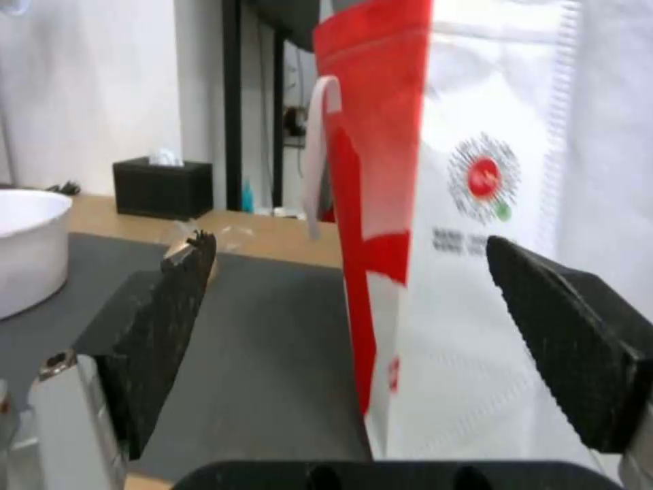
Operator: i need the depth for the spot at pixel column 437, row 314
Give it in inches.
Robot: 9.2 inches
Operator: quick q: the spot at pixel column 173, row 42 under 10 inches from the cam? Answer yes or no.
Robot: no
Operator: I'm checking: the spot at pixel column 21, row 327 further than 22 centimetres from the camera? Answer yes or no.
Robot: yes
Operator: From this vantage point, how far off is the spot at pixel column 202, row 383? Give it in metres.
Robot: 0.358 metres
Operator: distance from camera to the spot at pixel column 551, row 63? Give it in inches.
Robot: 8.2 inches
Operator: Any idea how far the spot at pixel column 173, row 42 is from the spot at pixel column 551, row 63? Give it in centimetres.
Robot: 87.3 centimetres
